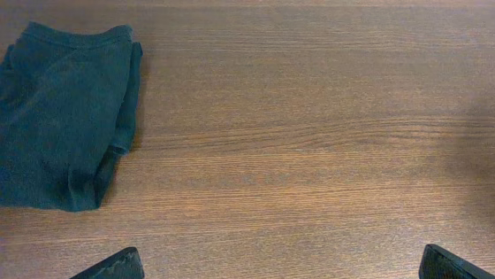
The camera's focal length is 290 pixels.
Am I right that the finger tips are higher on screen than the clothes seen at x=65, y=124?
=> no
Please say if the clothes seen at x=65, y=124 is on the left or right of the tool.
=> left
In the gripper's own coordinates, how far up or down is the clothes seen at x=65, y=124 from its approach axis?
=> 3.3cm down
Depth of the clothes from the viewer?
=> 32.2cm
